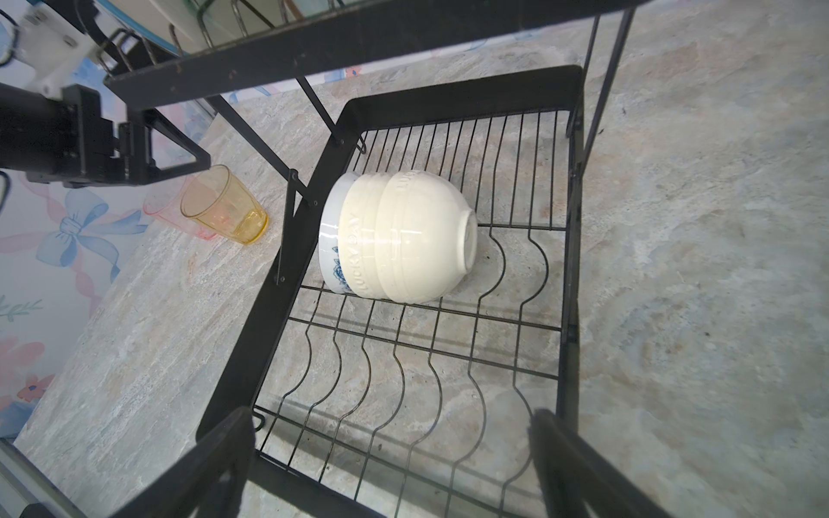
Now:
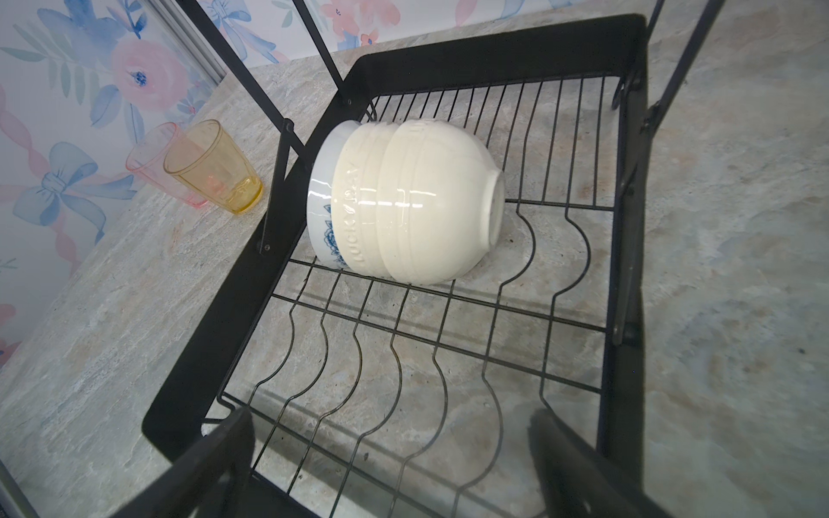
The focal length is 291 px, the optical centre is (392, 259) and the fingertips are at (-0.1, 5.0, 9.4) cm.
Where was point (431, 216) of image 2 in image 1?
[419, 250]
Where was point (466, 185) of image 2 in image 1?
[444, 223]
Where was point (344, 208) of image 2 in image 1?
[349, 250]
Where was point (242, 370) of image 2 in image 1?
[267, 385]
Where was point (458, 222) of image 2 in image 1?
[440, 253]
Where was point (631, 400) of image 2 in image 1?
[574, 383]
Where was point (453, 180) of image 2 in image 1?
[434, 220]
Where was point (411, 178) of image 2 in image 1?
[401, 221]
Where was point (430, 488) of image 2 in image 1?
[433, 467]
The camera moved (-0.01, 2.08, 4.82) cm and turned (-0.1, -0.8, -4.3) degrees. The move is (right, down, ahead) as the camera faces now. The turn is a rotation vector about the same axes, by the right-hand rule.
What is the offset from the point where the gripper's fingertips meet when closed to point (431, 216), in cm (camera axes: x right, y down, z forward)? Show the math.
Same point in image 1: (419, 250)
Lens distortion: small
Corrected for the turn = (419, 250) rotated by (0.1, 0.8, 4.3) degrees = (424, 252)
Shift in y = 252 - 216 = 36 px
Pixels from centre = 252 - 259 = -7 px
Depth = (focal length * move down - pixels from centre * move ahead) / shift = (291 * 2.08 - (-7) * 4.82) / 36 = (605.28 - (-33.74)) / 36 = 639.02 / 36 = 17.8 cm
Right of the camera ~ 2.4 cm
Down from the camera ~ -2.4 cm
From the fingertips = (right, down, depth) - fingertips = (2.4, -2.4, 17.8) - (-0.1, 5.0, 9.4) = (2.5, -7.4, 8.4) cm
Would closing now pinch that exact spot? no
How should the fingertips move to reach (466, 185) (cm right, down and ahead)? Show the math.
Same point in image 1: (444, 223)
Lens distortion: small
Corrected for the turn = (444, 223) rotated by (0.1, 0.8, 4.3) degrees = (451, 227)
Shift in y = 227 - 185 = 42 px
Pixels from centre = 227 - 259 = -32 px
Depth = (focal length * move down - pixels from centre * move ahead) / shift = (291 * 2.08 - (-32) * 4.82) / 42 = (605.28 - (-154.24)) / 42 = 759.52 / 42 = 18.1 cm
Right of the camera ~ 4.6 cm
Down from the camera ~ -4.3 cm
From the fingertips = (right, down, depth) - fingertips = (4.6, -4.3, 18.1) - (-0.1, 5.0, 9.4) = (4.7, -9.3, 8.7) cm
Would closing now pinch that exact spot? no
